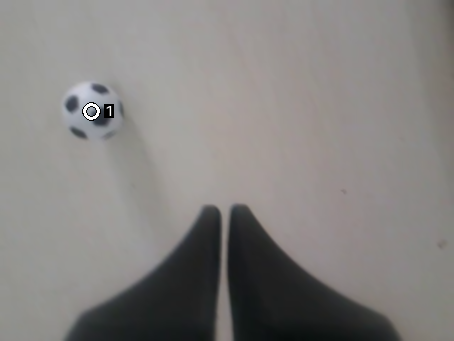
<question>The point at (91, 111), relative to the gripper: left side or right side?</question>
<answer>left</answer>
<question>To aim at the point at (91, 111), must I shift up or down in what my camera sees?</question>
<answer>up</answer>
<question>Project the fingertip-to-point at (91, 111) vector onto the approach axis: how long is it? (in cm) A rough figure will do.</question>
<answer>10</answer>
